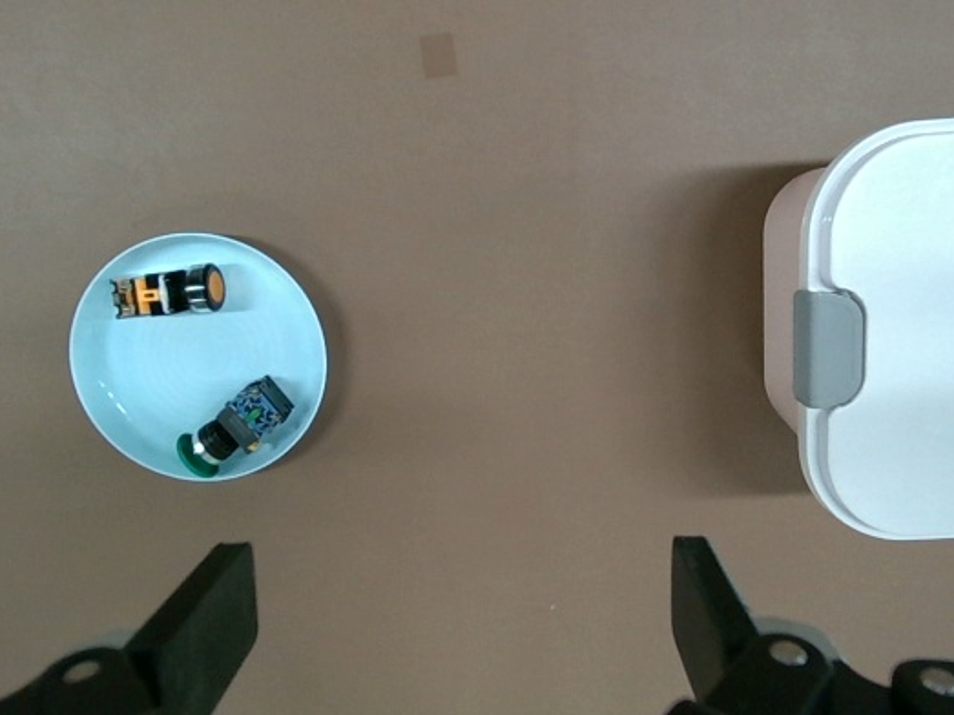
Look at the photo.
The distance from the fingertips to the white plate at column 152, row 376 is 44.4 centimeters.
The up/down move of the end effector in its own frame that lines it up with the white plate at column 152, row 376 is 3.8 centimeters down.
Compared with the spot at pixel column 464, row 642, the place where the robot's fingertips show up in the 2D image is higher.
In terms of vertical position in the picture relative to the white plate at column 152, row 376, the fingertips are further down.
